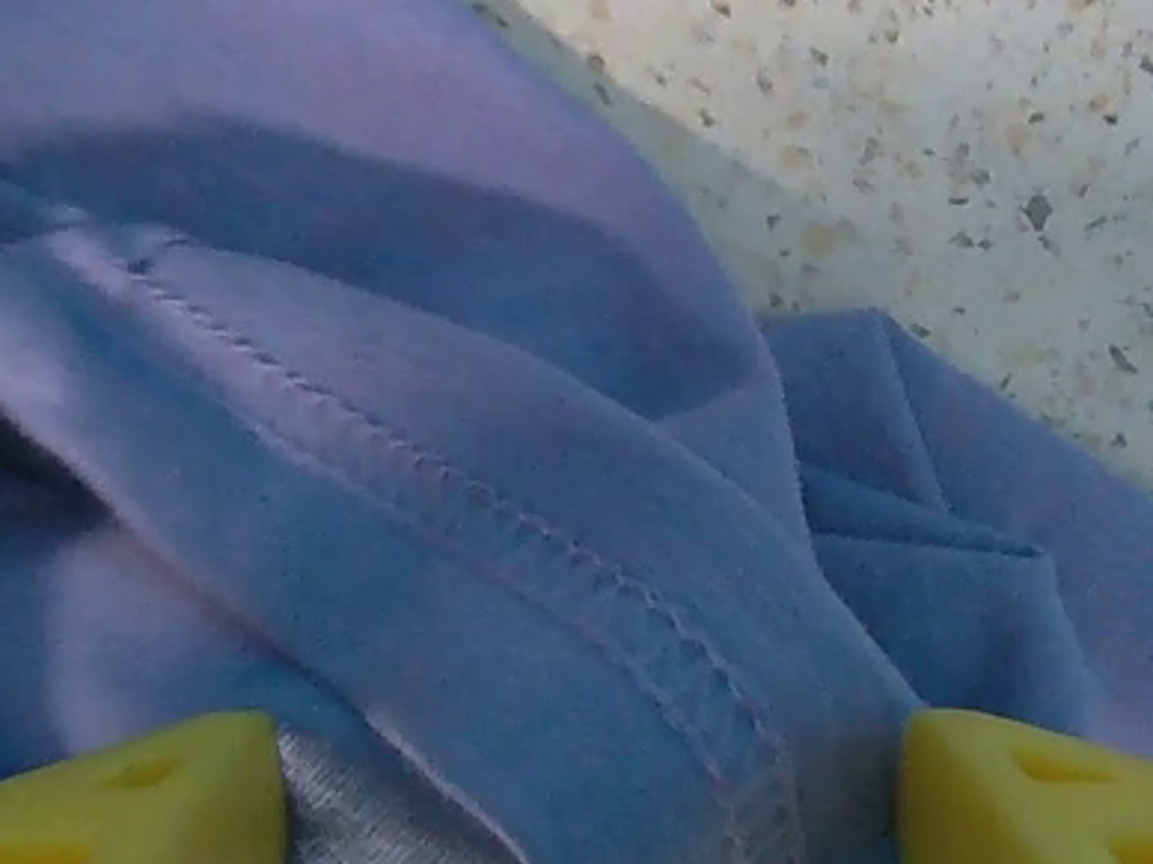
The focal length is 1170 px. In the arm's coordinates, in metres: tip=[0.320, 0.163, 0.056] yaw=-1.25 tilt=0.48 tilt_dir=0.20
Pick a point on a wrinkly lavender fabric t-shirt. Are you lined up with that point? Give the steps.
Wrinkly lavender fabric t-shirt: at (141, 328)
Spot straight below the gripper: (589, 770)
Error right in the image ≈ -0.037 m
Error up in the image ≈ 0.037 m
Image right, in the arm's axes = (cos(yaw), sin(yaw)) = (cos(-1.25), sin(-1.25)) = (0.315, -0.949)
Image up, in the arm's axes = (-sin(yaw), cos(yaw)) = (0.949, 0.315)
Move = error right · image right + error up · image up = -0.037 · (0.315, -0.949) + 0.037 · (0.949, 0.315) = (0.023, 0.047) m
Goal = tip + move = (0.320, 0.163) + (0.023, 0.047) = (0.343, 0.210) m
Distance to move = √(0.023² + 0.047²) = 0.052 m
Lined up (within 0.02 m)? 0.052 ≥ 0.02, so no
